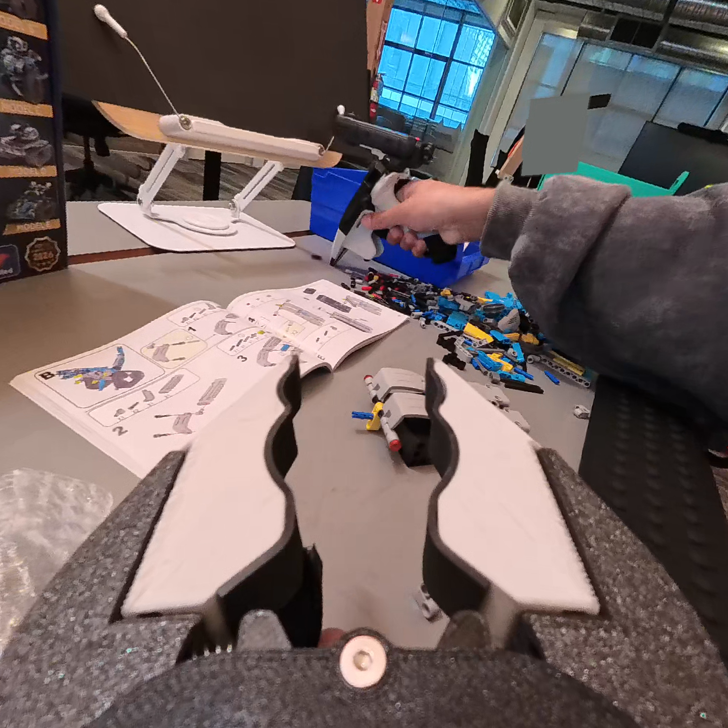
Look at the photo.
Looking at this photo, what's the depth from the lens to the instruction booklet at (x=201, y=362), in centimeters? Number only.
30.4
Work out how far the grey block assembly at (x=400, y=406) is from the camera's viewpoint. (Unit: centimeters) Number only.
27.3
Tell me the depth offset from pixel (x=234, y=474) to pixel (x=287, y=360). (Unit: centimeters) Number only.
4.7
